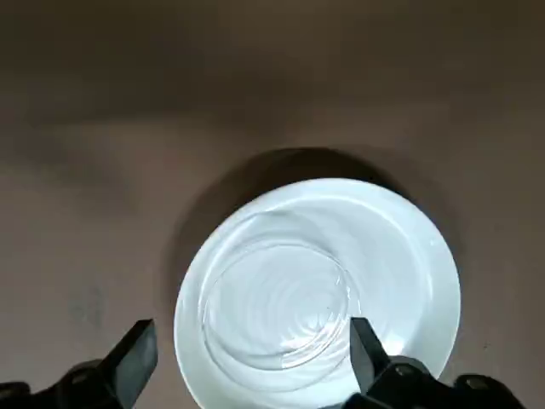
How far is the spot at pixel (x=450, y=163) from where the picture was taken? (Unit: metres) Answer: That's 0.220 metres.
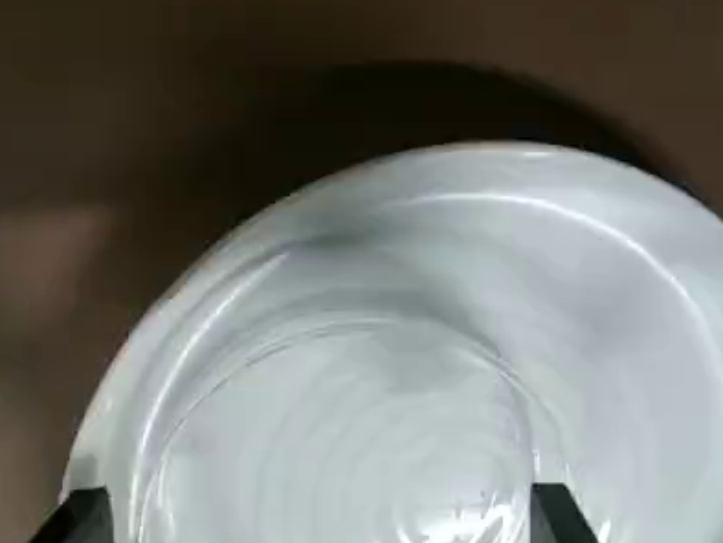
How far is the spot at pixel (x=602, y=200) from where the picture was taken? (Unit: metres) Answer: That's 0.162 metres.
